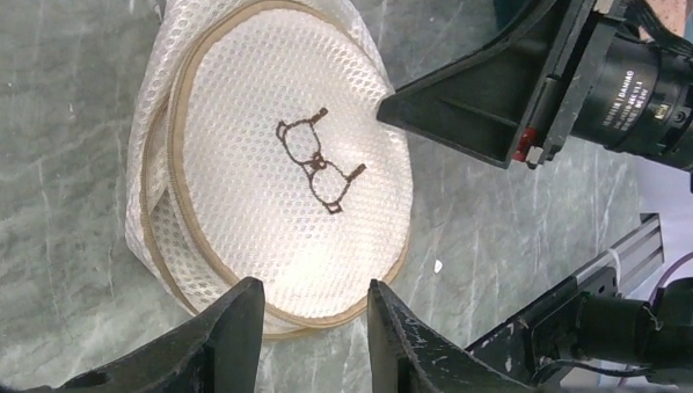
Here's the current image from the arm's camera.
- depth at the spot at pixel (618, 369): 479 millimeters
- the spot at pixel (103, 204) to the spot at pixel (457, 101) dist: 185 millimeters
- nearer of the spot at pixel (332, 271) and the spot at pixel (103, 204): the spot at pixel (103, 204)
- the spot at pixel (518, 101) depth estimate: 268 millimeters
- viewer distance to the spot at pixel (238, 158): 237 millimeters
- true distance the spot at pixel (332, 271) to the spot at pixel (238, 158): 77 millimeters
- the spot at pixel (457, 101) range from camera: 277 millimeters
